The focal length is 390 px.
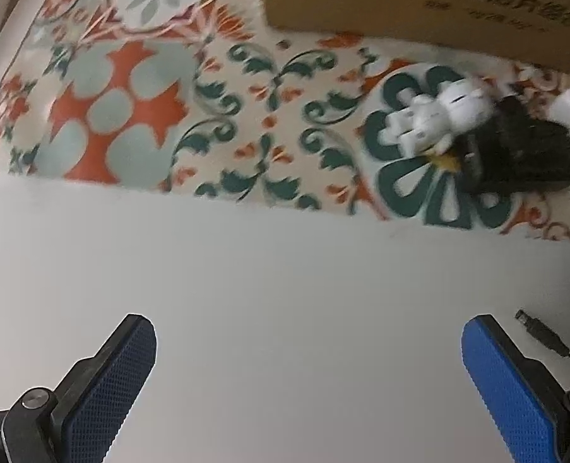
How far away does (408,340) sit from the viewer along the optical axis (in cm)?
16.2

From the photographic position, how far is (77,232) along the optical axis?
179mm

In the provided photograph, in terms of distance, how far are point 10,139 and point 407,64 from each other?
0.792 feet

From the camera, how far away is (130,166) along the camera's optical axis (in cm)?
18.5

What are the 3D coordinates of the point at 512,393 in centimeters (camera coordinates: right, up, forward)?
(5.2, -3.9, 7.3)

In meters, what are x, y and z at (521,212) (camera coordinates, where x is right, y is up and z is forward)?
(0.120, 0.008, 0.170)

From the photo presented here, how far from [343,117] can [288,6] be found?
65 mm

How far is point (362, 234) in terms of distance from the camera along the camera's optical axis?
173mm

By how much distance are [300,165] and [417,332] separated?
0.308 ft

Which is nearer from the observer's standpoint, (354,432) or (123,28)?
(354,432)

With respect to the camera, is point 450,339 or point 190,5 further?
point 190,5

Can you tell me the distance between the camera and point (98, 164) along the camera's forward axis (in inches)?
7.31

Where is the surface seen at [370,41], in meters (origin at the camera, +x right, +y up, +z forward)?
(0.046, 0.106, 0.194)

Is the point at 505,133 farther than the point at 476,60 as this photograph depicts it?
No

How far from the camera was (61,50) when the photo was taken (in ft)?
0.670

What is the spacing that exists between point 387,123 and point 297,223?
0.067m

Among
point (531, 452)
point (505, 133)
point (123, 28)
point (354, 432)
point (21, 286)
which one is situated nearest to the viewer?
point (531, 452)

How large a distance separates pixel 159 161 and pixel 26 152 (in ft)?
0.302

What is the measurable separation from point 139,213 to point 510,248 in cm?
18.2

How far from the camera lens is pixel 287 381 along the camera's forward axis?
0.162m

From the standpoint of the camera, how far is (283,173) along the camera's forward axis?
0.592ft

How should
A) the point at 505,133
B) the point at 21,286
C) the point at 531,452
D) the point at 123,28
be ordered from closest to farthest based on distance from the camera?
the point at 531,452, the point at 505,133, the point at 21,286, the point at 123,28

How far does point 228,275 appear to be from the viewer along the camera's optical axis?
6.77 inches
